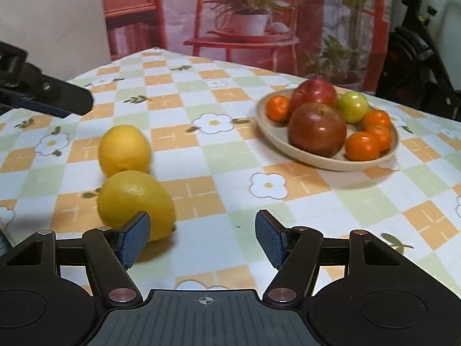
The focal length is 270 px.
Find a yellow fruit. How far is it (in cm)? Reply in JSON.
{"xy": [129, 192], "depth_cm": 18.8}
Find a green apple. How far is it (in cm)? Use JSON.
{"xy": [353, 105], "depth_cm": 32.6}
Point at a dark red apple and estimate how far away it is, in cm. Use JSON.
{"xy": [317, 128], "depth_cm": 25.1}
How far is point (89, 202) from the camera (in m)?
0.25
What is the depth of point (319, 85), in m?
0.30
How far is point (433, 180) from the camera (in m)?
0.24
